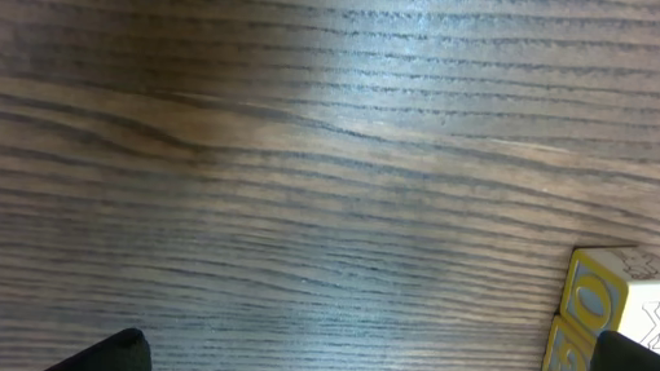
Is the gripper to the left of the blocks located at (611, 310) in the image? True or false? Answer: True.
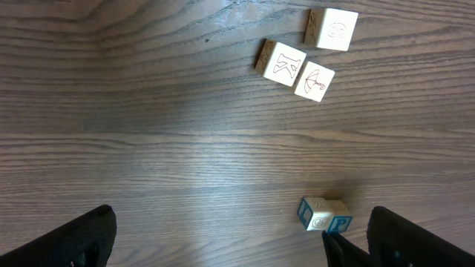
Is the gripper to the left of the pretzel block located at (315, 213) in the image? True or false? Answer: True.
